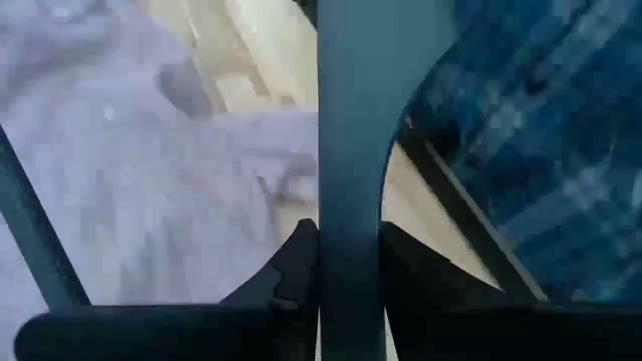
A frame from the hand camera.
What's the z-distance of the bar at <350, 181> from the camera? 0.093 m
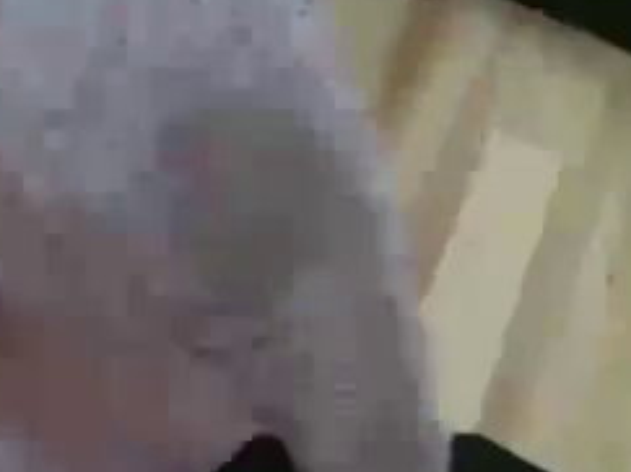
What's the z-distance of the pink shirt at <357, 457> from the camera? 0.093 m
